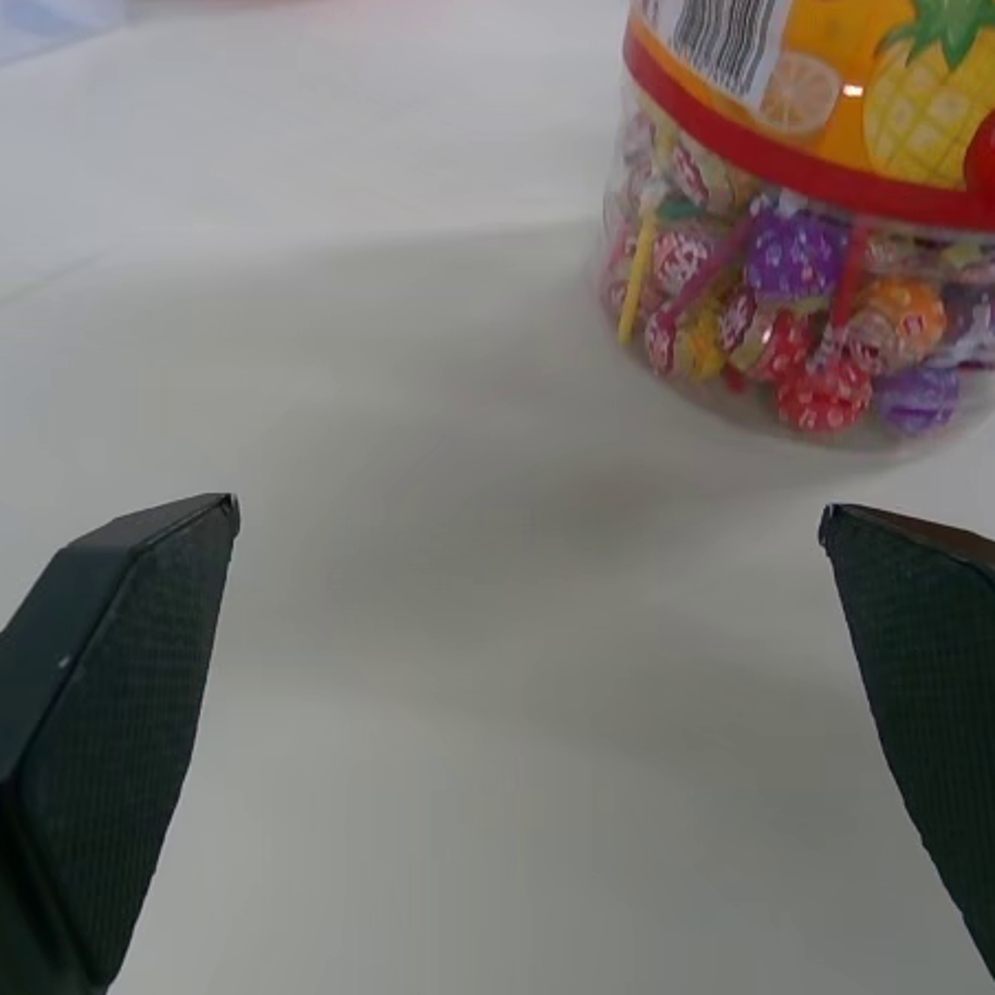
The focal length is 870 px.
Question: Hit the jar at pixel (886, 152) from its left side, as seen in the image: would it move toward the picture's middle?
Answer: No

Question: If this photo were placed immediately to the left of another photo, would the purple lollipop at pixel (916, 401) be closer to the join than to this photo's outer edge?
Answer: Yes

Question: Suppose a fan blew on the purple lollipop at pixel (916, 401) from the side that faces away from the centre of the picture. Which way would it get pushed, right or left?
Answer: Left

